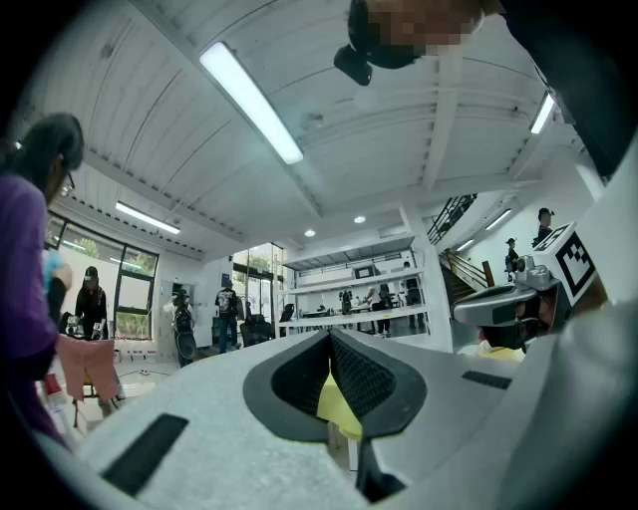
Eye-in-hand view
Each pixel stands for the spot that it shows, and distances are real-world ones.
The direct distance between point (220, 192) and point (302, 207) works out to 1.37 m.
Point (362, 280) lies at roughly 1.64 m from the camera.
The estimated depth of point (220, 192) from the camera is 1.95 m.
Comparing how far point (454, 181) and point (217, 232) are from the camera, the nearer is point (454, 181).
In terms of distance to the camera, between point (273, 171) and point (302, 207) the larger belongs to point (302, 207).
